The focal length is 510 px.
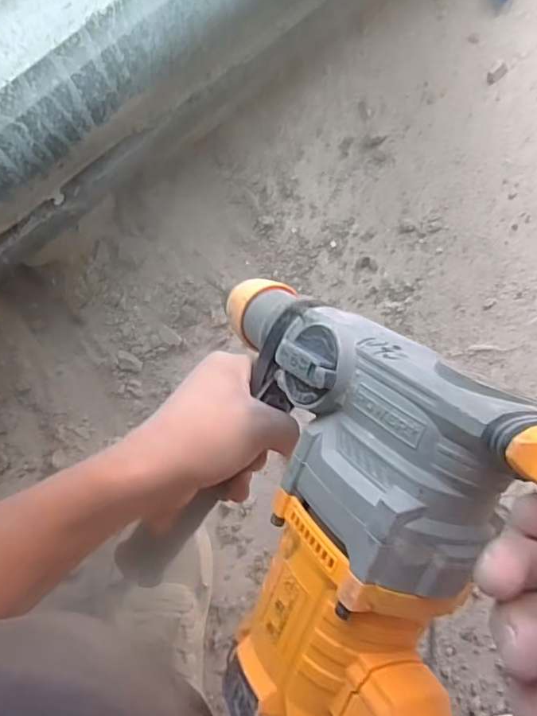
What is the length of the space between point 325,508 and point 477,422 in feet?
0.297

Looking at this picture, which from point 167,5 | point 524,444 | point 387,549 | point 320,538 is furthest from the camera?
point 167,5

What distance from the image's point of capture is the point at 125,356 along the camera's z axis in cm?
55.5

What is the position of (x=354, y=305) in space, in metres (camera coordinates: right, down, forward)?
(0.096, -0.059, 0.577)

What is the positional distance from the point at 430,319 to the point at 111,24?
0.420m

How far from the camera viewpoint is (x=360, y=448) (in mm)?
260

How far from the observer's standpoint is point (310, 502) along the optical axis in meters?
0.273

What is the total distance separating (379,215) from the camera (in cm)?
58.2

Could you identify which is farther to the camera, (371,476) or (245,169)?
(245,169)

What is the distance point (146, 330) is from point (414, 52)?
451 millimetres

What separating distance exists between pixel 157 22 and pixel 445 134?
0.349m

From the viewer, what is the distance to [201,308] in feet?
1.859

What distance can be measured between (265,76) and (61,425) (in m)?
0.458

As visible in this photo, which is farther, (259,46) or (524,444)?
(259,46)

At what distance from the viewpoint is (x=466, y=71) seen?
1.955 ft

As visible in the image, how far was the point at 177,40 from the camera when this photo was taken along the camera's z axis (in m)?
0.439

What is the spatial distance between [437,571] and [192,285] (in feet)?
1.342

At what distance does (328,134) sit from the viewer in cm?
58.4

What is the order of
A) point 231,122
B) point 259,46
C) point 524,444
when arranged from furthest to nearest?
point 231,122 → point 259,46 → point 524,444

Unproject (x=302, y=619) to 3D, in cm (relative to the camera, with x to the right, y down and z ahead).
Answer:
(1.7, 13.2, 26.4)

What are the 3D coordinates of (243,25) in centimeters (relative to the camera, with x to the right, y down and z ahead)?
(-2.4, -32.6, 48.3)

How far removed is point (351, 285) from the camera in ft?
1.890
